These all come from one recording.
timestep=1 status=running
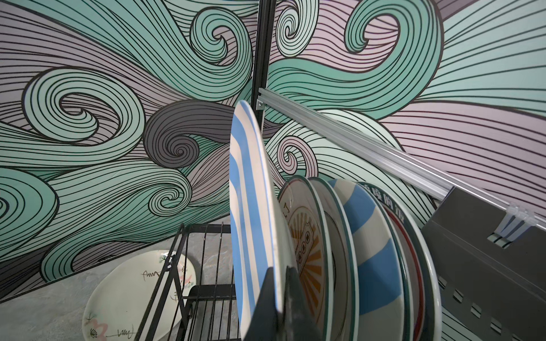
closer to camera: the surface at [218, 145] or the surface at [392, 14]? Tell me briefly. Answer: That's the surface at [392, 14].
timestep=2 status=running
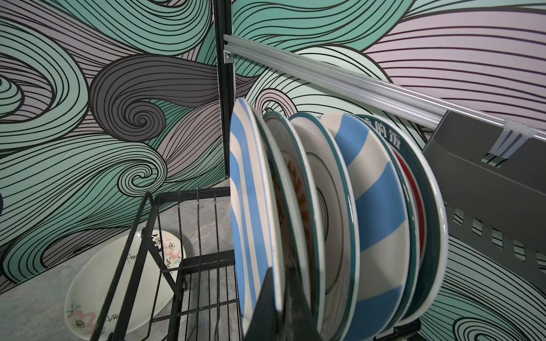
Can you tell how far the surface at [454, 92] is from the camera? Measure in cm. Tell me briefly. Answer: It's 24.6 centimetres away.
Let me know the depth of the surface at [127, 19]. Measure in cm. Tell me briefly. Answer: It's 35.4 centimetres away.
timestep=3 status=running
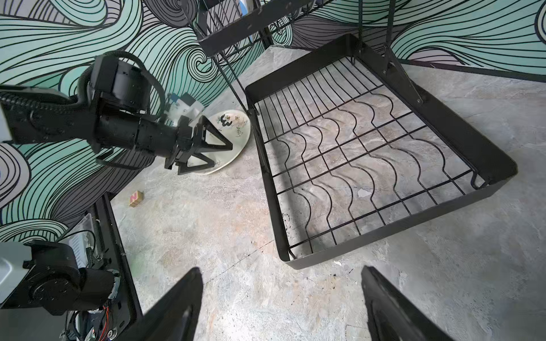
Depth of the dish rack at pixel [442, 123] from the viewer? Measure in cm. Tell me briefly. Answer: I'd estimate 27.5 centimetres.
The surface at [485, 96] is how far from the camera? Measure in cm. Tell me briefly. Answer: Its depth is about 32.9 centimetres.
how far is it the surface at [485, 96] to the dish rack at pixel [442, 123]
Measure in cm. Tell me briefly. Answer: Just about 14.2 centimetres.
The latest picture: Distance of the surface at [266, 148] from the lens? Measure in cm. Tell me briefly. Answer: 44.0 centimetres, roughly.
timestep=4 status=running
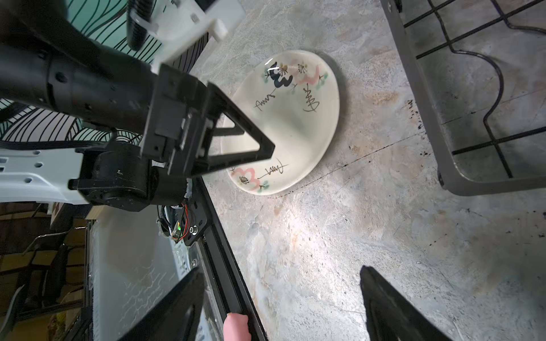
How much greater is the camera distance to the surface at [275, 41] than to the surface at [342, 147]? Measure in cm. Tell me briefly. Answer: Roughly 10.5 centimetres farther from the camera.
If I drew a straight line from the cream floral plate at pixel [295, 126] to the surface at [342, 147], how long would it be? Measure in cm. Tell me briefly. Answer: Estimated: 7.4 centimetres.
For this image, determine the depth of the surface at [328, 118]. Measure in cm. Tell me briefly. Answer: Looks like 23.6 centimetres.
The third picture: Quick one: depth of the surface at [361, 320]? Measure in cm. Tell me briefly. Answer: 23.8 centimetres.
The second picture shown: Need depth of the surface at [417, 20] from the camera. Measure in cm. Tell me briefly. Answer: Roughly 24.4 centimetres from the viewpoint.
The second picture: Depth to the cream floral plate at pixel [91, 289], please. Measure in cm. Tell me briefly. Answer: The cream floral plate at pixel [91, 289] sits about 37.1 centimetres away.
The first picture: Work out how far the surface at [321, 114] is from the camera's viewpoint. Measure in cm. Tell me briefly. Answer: Approximately 41.7 centimetres.
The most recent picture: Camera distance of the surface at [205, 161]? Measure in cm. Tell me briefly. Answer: Its depth is about 14.5 centimetres.
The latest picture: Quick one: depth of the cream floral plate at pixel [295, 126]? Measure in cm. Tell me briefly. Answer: 26.7 centimetres or so.
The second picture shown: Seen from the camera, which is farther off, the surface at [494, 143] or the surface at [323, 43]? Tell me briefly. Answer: The surface at [323, 43] is more distant.
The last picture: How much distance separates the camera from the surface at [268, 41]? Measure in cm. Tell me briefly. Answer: Looks like 34.1 centimetres.
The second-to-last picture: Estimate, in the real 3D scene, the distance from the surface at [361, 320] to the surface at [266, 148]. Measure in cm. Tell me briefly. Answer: Around 32.6 centimetres.
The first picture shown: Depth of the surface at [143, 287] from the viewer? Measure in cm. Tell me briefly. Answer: Its depth is about 43.4 centimetres.
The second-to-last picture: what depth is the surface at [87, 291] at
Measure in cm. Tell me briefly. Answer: Its depth is about 33.1 centimetres.
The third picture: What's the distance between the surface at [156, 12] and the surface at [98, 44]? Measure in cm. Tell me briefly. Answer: I'd say 16.0 centimetres.
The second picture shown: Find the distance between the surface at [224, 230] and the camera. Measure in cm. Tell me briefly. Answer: The depth is 51.2 centimetres.
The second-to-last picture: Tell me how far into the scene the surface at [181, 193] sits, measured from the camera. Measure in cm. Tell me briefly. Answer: Close to 46.7 centimetres.
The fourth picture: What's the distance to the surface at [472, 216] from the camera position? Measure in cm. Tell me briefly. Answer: 15.3 centimetres, roughly.
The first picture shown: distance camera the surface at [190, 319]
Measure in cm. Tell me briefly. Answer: It's about 39.8 centimetres away.
